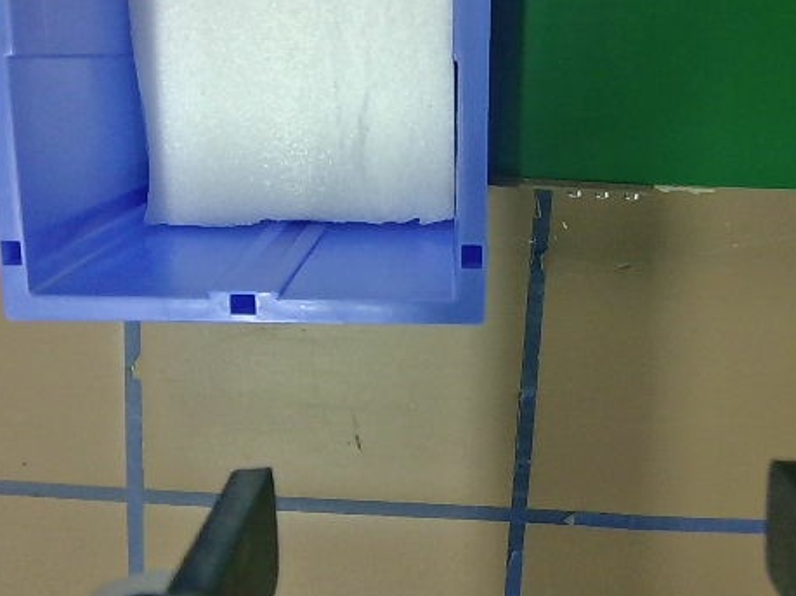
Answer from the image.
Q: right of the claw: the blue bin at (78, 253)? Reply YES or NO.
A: NO
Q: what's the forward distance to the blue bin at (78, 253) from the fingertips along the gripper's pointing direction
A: 211 mm
